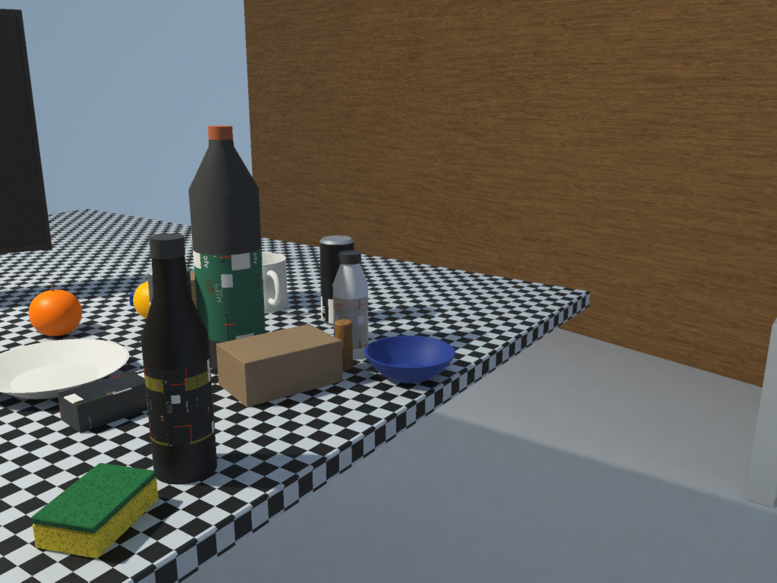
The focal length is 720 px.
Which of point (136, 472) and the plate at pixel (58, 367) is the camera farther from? plate at pixel (58, 367)
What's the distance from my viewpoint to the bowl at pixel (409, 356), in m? 0.973
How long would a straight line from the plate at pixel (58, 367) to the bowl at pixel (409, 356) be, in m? 0.463
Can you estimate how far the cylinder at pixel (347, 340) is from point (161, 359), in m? 0.329
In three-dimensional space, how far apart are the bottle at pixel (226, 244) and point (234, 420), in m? 0.228
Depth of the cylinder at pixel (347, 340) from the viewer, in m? 0.940
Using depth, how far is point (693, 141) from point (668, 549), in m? 1.911
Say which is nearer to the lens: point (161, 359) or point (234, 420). point (161, 359)
